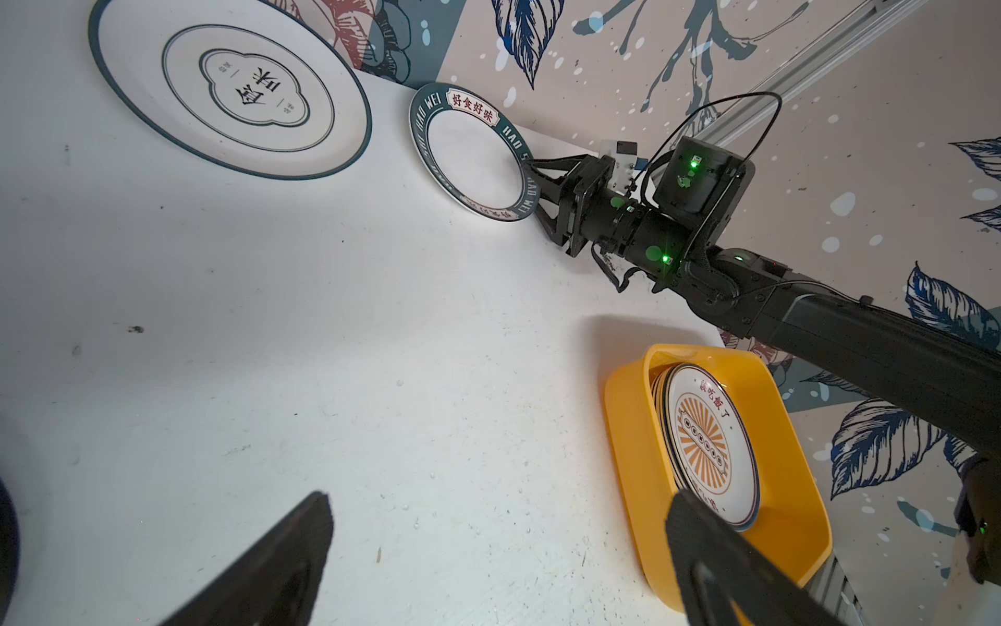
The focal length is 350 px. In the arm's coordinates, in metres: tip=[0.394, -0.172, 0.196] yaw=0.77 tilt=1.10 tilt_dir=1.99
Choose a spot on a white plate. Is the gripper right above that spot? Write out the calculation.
White plate: pixel (237, 83)
Spot straight below the gripper: (334, 519)
Gap right in the image ≈ -0.139 m
Gap up in the image ≈ 0.287 m
Image right, in the arm's axes = (cos(yaw), sin(yaw)) = (cos(0.77), sin(0.77)) = (0.718, 0.696)
Image up, in the arm's axes = (-sin(yaw), cos(yaw)) = (-0.696, 0.718)
Move = gap right × image right + gap up × image up = -0.139 × (0.718, 0.696) + 0.287 × (-0.696, 0.718) = (-0.300, 0.109) m
Target = tip + move = (0.394, -0.172) + (-0.300, 0.109) = (0.094, -0.063) m
Length of the move = √((-0.300)² + 0.109²) = 0.319 m
Lined up (within 0.02 m)? 0.319 ≥ 0.02, so no
